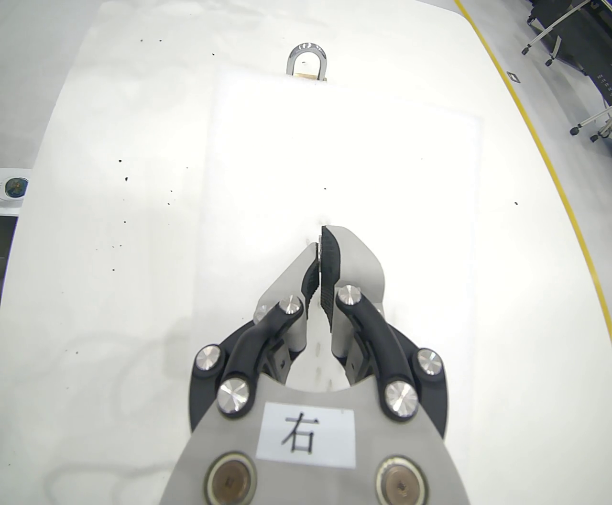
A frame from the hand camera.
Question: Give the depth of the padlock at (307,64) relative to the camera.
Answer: Around 28.4 centimeters.

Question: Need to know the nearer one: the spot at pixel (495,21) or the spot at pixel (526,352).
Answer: The spot at pixel (526,352).

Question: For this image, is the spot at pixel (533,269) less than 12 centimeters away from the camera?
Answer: No.

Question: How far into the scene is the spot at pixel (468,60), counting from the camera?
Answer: Around 35.5 centimeters.

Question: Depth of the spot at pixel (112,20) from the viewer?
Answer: Around 26.8 centimeters.

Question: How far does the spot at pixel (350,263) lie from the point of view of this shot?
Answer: Around 9.1 centimeters.

